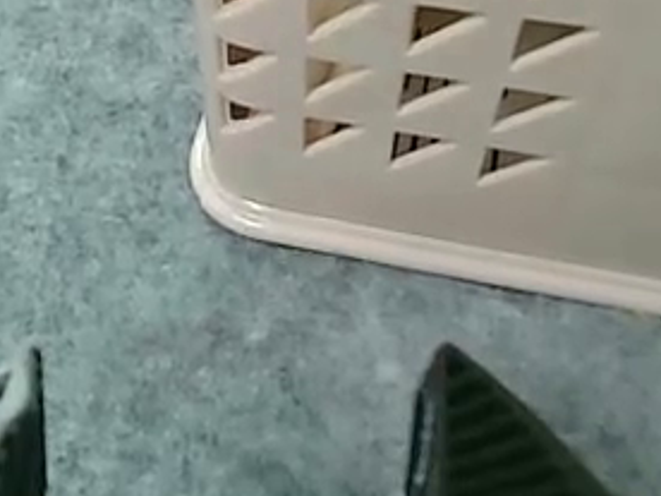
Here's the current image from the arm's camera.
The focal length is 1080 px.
<question>What is the distance between the camera and the point at [140, 228]? Answer in millimeters. No need to be exact.</question>
<answer>200</answer>
<question>distance camera the point at [144, 207]
Answer in millimeters. No need to be exact.</question>
<answer>202</answer>
<question>How far off is the point at [504, 418] from whoever took this picture? Answer in millimeters. No need to be exact.</question>
<answer>117</answer>
